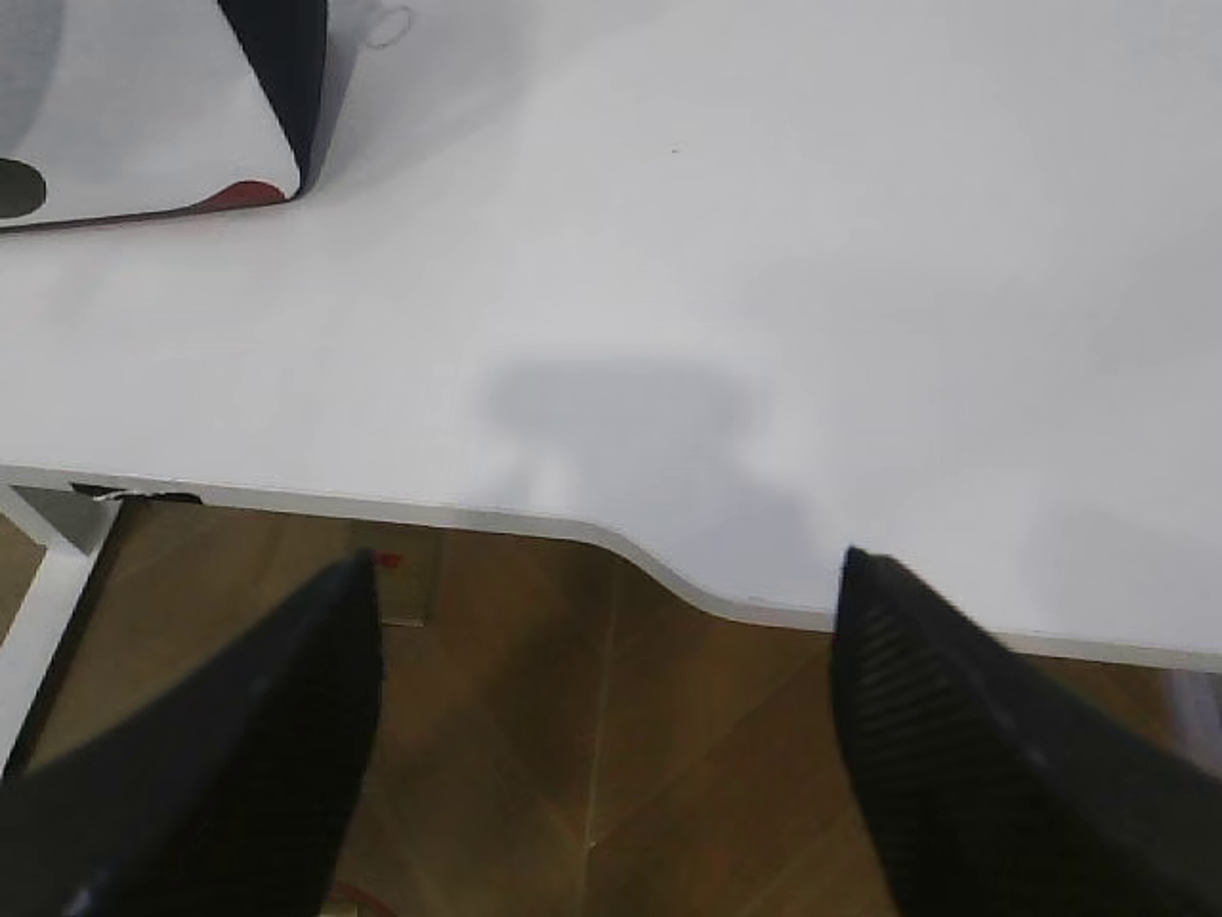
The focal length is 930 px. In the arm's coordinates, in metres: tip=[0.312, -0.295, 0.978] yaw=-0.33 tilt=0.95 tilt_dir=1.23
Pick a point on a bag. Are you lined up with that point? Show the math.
Bag: at (142, 106)
Going straight down, the gripper lands at: (587, 819)
Error right in the picture ≈ -0.172 m
Error up in the picture ≈ 0.253 m
Picture right, in the arm's axes = (cos(yaw), sin(yaw)) = (cos(-0.33), sin(-0.33)) = (0.946, -0.324)
Picture up, in the arm's axes = (-sin(yaw), cos(yaw)) = (0.324, 0.946)
Move = error right × picture right + error up × picture up = -0.172 × (0.946, -0.324) + 0.253 × (0.324, 0.946) = (-0.081, 0.295) m
Target = tip + move = (0.312, -0.295) + (-0.081, 0.295) = (0.231, 0.000) m
Length of the move = √((-0.081)² + 0.295²) = 0.306 m
Lined up (within 0.02 m)? 0.306 ≥ 0.02, so no
